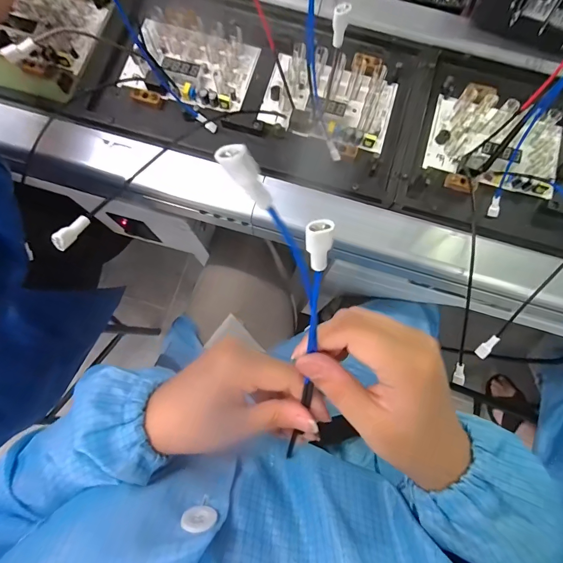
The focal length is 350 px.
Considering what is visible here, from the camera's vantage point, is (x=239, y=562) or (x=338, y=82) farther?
(x=338, y=82)

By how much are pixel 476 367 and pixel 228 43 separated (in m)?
1.099

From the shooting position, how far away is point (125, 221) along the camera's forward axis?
0.558 meters

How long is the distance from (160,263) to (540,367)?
1.044 m

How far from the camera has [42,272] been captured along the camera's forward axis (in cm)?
56.1

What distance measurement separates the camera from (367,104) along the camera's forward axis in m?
0.376

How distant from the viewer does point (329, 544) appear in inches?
7.79

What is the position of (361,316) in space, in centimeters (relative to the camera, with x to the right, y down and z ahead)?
(4.3, 1.9, 18.7)

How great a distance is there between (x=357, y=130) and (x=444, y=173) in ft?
0.330

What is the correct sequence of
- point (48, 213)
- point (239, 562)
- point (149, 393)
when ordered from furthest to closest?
point (48, 213)
point (149, 393)
point (239, 562)

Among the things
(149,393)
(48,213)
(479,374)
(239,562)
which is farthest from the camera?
(479,374)

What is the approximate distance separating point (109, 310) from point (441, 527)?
0.673 meters

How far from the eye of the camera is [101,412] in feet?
0.745

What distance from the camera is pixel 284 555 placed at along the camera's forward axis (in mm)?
197

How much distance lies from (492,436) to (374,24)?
1.405 feet

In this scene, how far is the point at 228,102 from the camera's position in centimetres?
37.4

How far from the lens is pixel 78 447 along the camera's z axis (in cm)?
21.7

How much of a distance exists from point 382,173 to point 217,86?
0.200 meters

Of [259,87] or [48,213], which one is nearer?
[259,87]

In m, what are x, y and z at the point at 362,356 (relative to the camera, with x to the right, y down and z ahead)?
(0.043, 0.039, 0.184)

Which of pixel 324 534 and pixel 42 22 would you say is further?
pixel 42 22

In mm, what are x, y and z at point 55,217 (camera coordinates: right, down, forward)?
(-339, -96, 527)

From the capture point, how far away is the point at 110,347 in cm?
93.0
